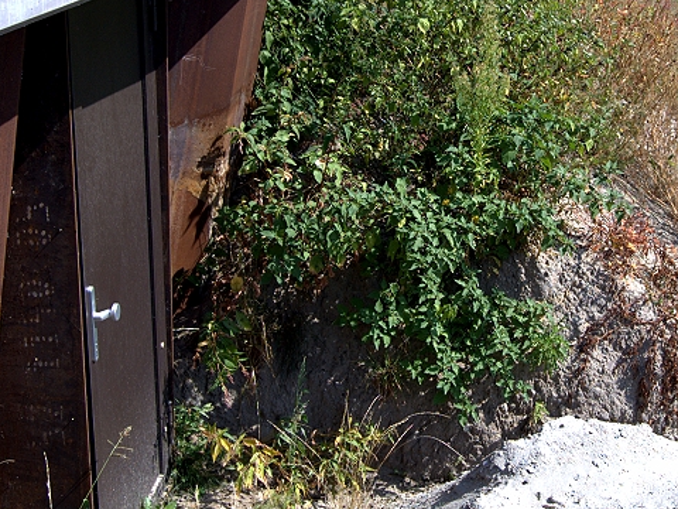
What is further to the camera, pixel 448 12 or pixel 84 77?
pixel 448 12

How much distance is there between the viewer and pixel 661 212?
553cm

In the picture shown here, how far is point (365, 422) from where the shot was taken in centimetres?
492

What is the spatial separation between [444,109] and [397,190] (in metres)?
0.65

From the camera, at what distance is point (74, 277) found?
12.3 ft

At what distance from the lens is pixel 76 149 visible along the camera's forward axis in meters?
3.68

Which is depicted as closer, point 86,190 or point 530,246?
point 86,190

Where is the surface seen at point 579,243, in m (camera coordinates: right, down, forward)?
(1.09, -0.05, 5.13)

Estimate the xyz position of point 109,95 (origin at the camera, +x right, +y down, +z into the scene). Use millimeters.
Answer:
(-778, -544, 3968)

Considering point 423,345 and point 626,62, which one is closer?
point 423,345

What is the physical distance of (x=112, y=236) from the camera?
13.3 ft

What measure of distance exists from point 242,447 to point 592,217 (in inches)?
73.4

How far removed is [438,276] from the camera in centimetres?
471

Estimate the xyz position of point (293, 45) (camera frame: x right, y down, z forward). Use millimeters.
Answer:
(-226, -1030, 5645)

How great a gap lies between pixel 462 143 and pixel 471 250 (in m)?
0.48

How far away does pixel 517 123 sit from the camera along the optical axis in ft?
16.5

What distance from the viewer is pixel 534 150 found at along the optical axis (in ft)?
16.2

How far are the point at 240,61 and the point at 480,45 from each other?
44.6 inches

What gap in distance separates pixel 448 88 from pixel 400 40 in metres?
0.36

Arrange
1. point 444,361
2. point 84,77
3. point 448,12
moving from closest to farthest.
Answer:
point 84,77, point 444,361, point 448,12

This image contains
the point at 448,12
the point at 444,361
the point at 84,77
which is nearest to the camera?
the point at 84,77

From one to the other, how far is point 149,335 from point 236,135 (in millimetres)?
1126

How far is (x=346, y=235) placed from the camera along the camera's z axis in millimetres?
4722
